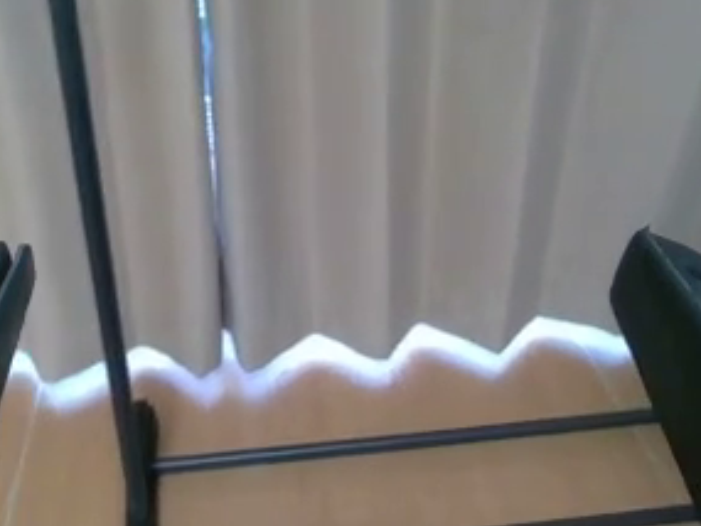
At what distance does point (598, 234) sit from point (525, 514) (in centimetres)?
40.3

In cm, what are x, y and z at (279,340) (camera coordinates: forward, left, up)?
(116.3, 10.8, -11.2)

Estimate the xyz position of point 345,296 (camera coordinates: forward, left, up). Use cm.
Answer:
(113.4, 1.1, -4.6)

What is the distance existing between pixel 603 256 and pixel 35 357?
81.2cm

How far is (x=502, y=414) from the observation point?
1.124m

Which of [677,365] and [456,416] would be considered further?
[456,416]

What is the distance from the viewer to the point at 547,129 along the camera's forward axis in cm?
102.1

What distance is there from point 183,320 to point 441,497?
42.0 cm

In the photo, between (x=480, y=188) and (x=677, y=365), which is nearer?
(x=677, y=365)

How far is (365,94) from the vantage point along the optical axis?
0.960m

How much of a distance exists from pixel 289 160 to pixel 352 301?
0.230 metres

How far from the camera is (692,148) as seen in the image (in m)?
1.072

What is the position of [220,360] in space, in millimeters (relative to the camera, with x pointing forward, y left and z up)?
(1147, 192, -140)

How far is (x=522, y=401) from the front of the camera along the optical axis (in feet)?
3.765

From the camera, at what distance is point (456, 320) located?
46.86 inches

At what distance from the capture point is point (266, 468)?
1010 millimetres

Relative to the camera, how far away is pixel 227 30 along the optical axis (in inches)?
35.16

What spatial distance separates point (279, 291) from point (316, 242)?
0.290ft

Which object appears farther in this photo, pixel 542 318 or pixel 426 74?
pixel 542 318

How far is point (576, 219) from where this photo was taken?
113.3 cm

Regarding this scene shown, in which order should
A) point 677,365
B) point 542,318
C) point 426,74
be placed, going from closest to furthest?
1. point 677,365
2. point 426,74
3. point 542,318

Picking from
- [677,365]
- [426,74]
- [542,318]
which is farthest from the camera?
[542,318]

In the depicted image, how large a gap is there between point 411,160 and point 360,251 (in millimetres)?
141
